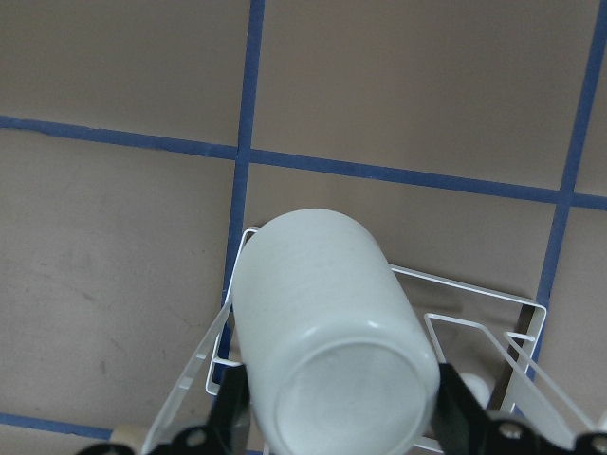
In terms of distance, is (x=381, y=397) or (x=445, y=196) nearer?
(x=381, y=397)

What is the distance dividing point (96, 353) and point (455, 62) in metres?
0.347

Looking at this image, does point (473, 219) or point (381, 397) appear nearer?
point (381, 397)

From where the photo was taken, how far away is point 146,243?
330 millimetres

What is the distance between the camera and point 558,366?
1.095ft

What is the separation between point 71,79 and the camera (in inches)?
12.36

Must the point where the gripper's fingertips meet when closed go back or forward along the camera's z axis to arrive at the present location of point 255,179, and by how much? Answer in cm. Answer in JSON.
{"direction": "forward", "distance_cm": 16.1}

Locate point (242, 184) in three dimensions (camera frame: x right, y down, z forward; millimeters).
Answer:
(-49, -29, 322)

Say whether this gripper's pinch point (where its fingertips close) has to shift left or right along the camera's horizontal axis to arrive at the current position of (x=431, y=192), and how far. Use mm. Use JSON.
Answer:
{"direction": "right", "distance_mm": 78}

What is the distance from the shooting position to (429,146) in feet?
1.030

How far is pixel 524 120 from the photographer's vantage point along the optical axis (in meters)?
0.310

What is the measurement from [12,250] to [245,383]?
0.283 meters

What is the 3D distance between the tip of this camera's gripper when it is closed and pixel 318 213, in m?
0.067

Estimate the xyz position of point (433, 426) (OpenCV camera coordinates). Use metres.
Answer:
(0.043, 0.070, 0.153)

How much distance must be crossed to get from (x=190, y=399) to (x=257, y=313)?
24.4cm

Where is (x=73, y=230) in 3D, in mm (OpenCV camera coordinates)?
(-178, 5, 330)

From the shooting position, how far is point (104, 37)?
30.9 centimetres

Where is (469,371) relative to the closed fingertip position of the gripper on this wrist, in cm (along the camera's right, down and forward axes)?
(11.3, 5.3, 17.7)

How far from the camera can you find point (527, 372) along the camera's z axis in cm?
33.2

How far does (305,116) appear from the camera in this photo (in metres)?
0.313

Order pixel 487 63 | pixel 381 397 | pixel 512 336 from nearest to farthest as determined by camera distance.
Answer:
pixel 381 397
pixel 487 63
pixel 512 336

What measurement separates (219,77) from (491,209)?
21.8cm

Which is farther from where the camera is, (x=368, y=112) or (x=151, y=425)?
(x=151, y=425)

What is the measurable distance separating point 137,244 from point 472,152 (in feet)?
0.838

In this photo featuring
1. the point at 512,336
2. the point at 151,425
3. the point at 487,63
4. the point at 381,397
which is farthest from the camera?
the point at 151,425

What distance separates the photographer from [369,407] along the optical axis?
0.423 ft

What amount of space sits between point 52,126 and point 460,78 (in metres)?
0.295
